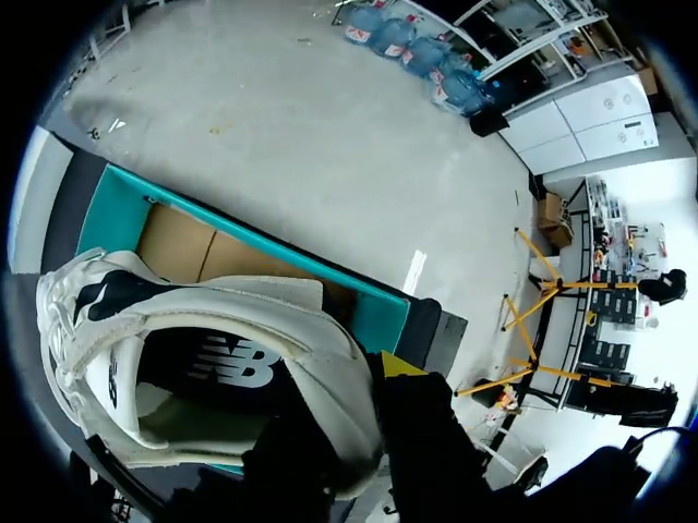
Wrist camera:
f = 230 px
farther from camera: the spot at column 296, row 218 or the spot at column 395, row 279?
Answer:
the spot at column 395, row 279
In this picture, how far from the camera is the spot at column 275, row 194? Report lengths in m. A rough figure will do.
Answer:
around 1.0 meters
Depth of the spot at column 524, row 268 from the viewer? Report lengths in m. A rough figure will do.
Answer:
around 1.9 meters
